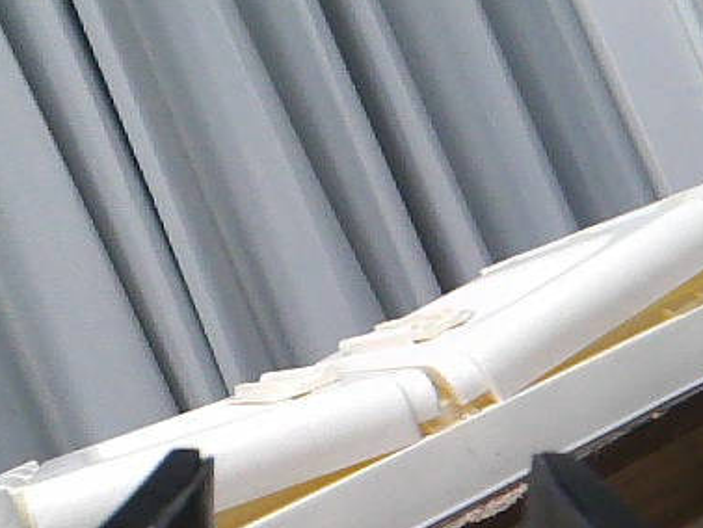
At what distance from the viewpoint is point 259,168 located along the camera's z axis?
885mm

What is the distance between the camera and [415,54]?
1.019m

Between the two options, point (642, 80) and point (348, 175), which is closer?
point (348, 175)

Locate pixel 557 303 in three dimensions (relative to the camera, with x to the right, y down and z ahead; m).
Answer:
(0.081, 0.016, 0.358)

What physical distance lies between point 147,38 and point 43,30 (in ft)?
0.323

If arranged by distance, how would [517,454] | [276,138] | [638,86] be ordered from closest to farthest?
[517,454] → [276,138] → [638,86]

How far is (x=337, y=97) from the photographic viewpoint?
0.925 m

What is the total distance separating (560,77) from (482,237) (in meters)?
0.223

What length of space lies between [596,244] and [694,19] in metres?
0.820

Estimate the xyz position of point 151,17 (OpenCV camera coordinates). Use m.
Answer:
(-0.195, -0.240, 0.897)

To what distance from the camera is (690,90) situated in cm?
111.3

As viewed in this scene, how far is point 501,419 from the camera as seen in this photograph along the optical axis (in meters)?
0.337

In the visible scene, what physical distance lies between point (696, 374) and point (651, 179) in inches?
30.30

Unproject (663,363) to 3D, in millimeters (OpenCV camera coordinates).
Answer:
(122, 39, 359)

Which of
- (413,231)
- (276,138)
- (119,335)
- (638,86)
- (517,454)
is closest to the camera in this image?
(517,454)

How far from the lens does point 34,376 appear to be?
0.819 metres

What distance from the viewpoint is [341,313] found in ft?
2.891

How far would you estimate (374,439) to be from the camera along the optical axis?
12.79 inches

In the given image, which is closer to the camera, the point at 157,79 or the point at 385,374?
the point at 385,374

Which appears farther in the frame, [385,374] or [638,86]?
[638,86]

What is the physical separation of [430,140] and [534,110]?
0.169m

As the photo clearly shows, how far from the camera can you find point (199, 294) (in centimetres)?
83.9

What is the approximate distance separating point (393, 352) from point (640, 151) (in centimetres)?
77.0
